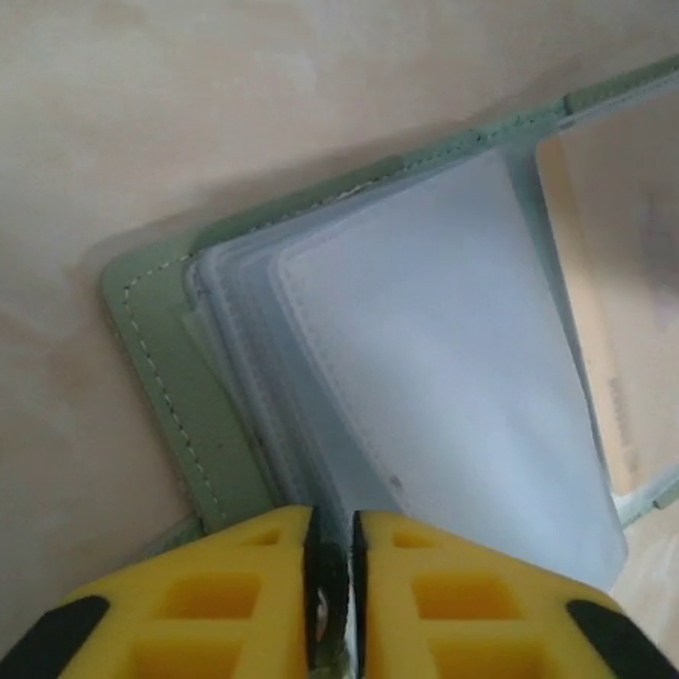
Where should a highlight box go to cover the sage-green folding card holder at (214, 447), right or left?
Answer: left
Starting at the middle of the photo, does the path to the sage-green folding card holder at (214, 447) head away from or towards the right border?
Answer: away from
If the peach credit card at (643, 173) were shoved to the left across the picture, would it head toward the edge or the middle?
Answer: the middle
